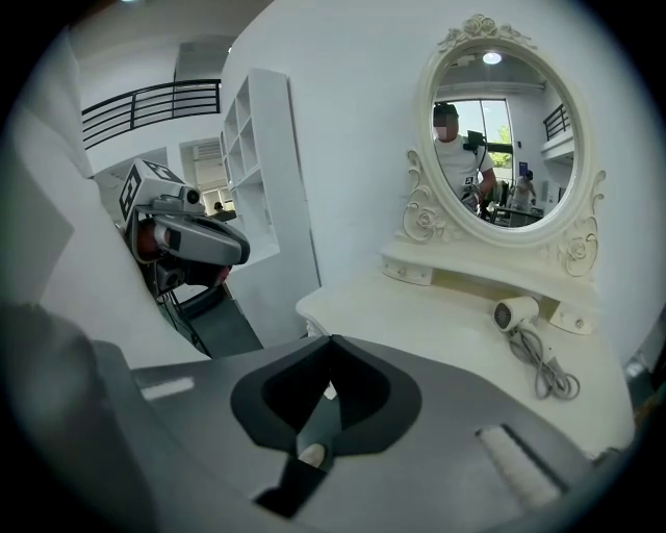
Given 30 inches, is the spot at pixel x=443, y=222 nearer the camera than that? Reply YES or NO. YES.
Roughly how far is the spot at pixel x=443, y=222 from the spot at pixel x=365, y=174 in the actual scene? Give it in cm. Around 38.9 centimeters.
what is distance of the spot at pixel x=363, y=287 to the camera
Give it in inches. Around 20.2 inches.
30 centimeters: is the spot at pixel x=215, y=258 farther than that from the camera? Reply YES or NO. NO.
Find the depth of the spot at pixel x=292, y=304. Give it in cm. Around 113.7 centimeters.
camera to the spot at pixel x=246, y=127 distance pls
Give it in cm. Around 73.9 centimeters.
